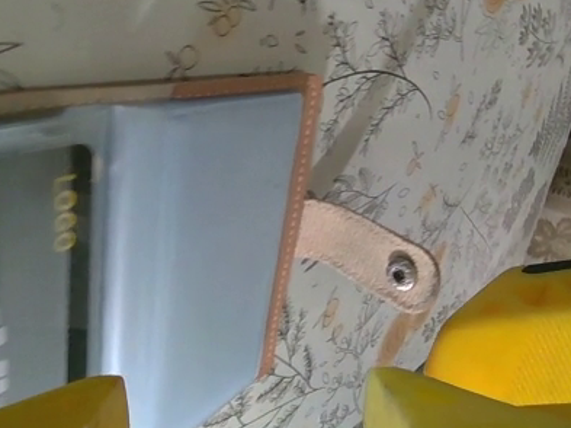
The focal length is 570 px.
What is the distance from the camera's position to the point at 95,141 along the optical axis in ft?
0.328

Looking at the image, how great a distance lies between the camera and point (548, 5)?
359 mm

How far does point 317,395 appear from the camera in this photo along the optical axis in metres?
0.270

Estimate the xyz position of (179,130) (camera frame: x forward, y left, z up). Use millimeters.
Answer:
(117, 22, 18)

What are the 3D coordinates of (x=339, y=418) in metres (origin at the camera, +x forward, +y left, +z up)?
(0.310, -0.028, -0.109)

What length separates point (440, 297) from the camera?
39.6 centimetres

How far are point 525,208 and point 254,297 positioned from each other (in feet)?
1.406

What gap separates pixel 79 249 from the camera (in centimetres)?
10.5

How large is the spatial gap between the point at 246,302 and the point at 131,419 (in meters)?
0.045

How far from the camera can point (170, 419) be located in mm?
152

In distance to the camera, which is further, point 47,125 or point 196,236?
point 196,236

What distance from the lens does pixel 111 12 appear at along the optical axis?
0.105 meters

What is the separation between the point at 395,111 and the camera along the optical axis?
228 millimetres

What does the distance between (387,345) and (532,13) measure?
0.687 ft

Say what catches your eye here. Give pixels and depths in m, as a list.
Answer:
- snap [401,271]: 0.180 m

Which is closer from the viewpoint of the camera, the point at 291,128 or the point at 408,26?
the point at 291,128

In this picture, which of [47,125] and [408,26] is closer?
[47,125]

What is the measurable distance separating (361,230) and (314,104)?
44mm
